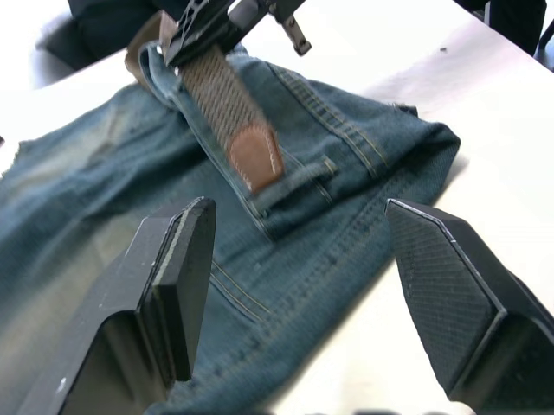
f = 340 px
I'd like to know how much farther the spot at x=357, y=266 is than the spot at x=465, y=335 from where the camera is. I need it in cm.
About 11.4 cm.
The spot at x=94, y=219 is how far from the camera (cm)?
About 29.1 cm.
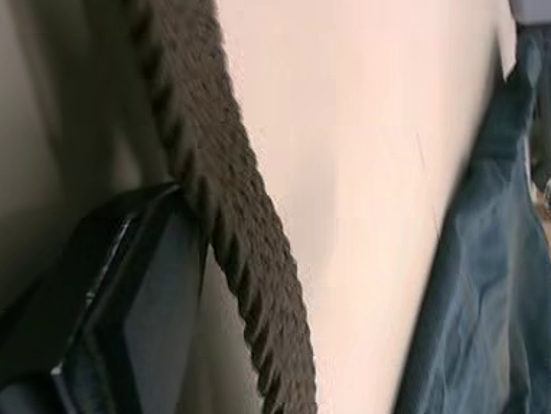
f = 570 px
The spot at x=155, y=16 is how far from the camera (cm)?
About 7.0 cm.
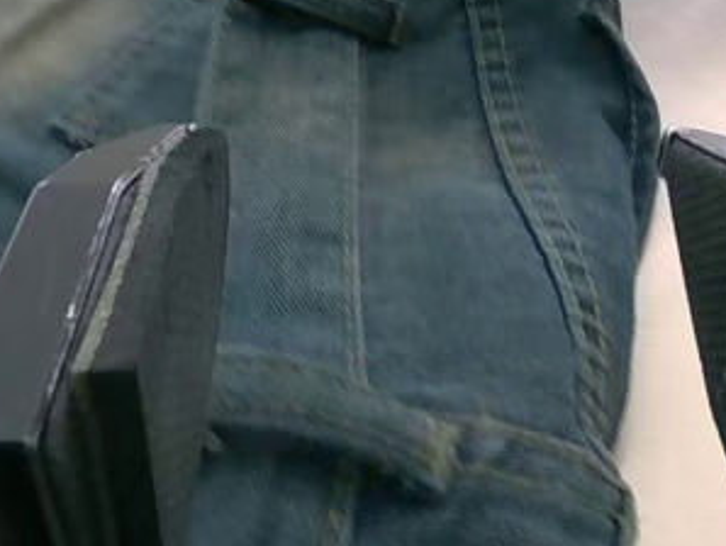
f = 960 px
The spot at x=66, y=408 is how far from the camera (cm)?
About 5.9 cm.
